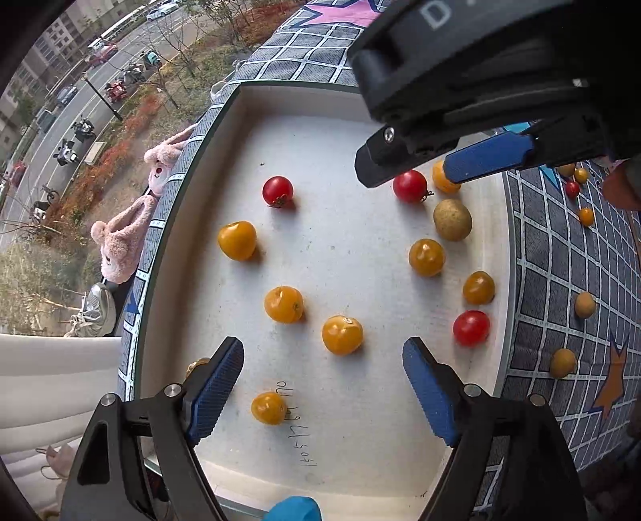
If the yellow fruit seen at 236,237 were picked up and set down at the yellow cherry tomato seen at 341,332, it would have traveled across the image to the right.
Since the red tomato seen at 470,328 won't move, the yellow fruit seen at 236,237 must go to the right in the image to meet it.
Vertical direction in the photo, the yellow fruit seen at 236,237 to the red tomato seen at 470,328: down.
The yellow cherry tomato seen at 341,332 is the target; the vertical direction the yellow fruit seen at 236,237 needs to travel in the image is down.
